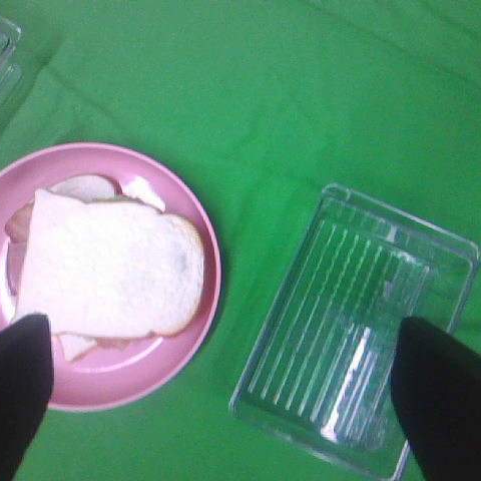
Input: lateral/vertical alignment correction for the plate seen at x=108, y=378
Output: 8.7 centimetres left and 18.2 centimetres down should do it.
Input: how far to the bread slice seen at x=112, y=270 from the fingertips
Output: I'd put it at 25.2 centimetres.
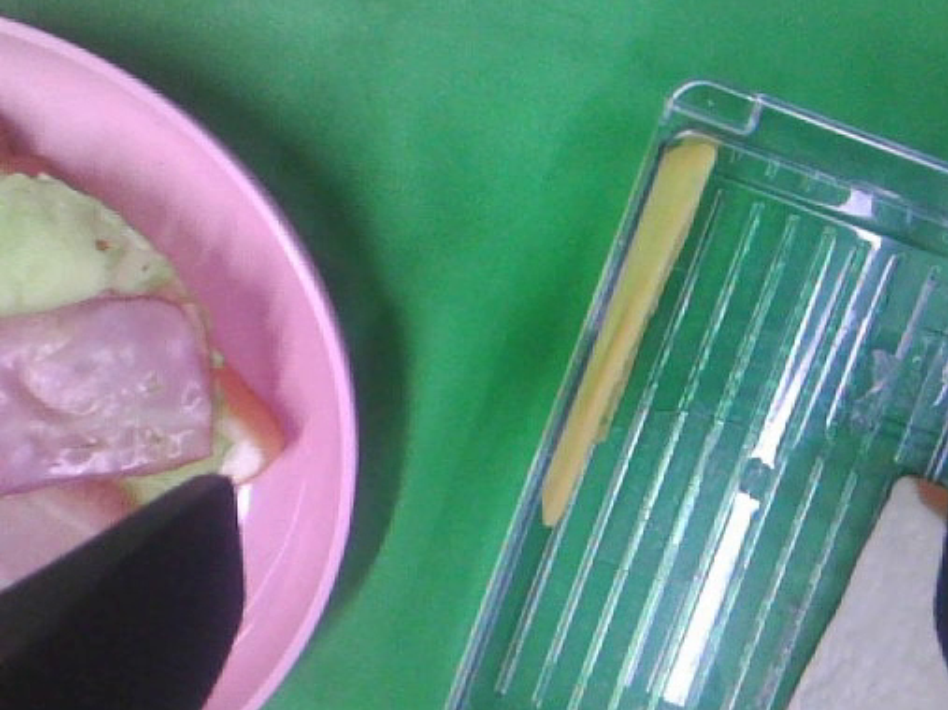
Input: lateral/vertical alignment correction for the plate seen at x=114, y=135
Output: 11.6 centimetres left and 2.9 centimetres up should do it.
